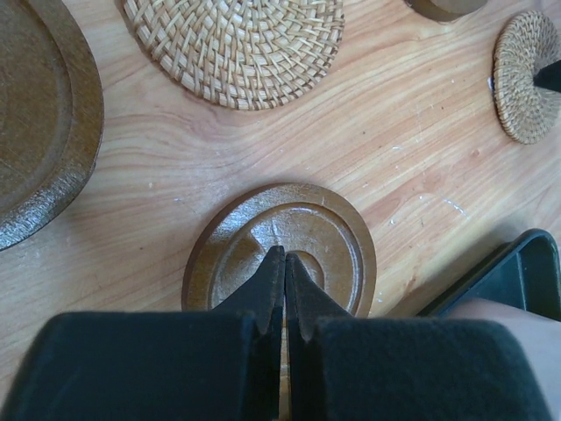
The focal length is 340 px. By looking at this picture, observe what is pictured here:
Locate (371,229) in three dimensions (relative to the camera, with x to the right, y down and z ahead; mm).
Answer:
(52, 10, 208)

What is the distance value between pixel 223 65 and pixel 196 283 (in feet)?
0.314

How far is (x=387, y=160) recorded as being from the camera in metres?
0.207

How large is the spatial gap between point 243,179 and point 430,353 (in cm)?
13.9

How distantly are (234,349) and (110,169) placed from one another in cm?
12.5

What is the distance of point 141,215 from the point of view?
0.471ft

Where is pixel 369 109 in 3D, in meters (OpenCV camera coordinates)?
(0.048, -0.060, 0.196)

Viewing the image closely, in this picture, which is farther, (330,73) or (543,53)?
(543,53)

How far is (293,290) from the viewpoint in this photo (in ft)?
0.314

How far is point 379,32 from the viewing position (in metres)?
0.193

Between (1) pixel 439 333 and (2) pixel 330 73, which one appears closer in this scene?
(1) pixel 439 333

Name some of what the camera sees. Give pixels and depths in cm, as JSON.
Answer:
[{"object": "dark brown coaster", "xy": [332, 232], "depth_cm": 18.3}]

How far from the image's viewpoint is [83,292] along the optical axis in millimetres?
136

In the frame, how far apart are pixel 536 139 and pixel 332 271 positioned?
0.743 ft

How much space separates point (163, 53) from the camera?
134 millimetres

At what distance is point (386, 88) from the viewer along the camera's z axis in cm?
20.0

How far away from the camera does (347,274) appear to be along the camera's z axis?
19.1cm

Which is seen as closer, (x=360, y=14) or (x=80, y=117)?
(x=80, y=117)
